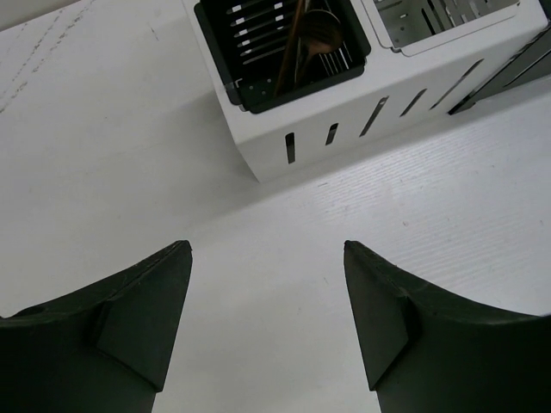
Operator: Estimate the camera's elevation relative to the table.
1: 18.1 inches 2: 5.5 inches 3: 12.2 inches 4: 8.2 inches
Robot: 3
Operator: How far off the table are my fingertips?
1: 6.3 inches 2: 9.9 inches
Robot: 1
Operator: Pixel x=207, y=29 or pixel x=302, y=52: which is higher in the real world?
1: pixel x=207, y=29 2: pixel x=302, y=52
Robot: 1
